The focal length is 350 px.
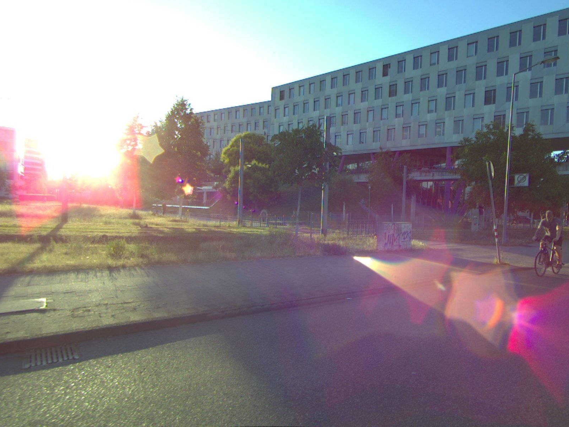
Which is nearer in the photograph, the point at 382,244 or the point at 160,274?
the point at 160,274

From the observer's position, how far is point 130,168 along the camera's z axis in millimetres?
33180

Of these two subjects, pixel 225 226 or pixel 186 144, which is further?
pixel 186 144

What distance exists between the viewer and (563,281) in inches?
341

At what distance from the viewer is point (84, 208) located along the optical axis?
33777mm

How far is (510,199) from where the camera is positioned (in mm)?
27229

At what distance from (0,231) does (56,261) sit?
862 cm

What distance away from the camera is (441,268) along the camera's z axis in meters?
9.36

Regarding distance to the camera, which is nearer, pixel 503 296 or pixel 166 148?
pixel 503 296

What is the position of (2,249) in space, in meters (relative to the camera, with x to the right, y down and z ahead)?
(-7.89, 0.97, 9.53)

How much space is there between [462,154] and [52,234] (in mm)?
25806

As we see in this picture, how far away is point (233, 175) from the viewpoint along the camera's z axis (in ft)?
147

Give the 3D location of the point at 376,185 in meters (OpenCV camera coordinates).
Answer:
(10.54, -3.04, 40.53)

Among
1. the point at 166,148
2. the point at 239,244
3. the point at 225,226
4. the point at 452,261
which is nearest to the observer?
the point at 452,261

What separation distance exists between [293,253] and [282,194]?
3683 centimetres

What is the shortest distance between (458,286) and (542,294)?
1499 millimetres

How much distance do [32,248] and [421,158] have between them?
64170mm

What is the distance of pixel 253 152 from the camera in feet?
201

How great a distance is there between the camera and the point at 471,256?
1202cm

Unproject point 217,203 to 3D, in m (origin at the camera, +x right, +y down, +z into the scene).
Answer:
(-10.53, -1.52, 54.06)

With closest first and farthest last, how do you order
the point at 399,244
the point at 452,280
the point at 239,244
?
1. the point at 452,280
2. the point at 239,244
3. the point at 399,244

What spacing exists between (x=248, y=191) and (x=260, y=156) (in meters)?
17.9

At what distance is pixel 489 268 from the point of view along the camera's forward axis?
10.1 metres
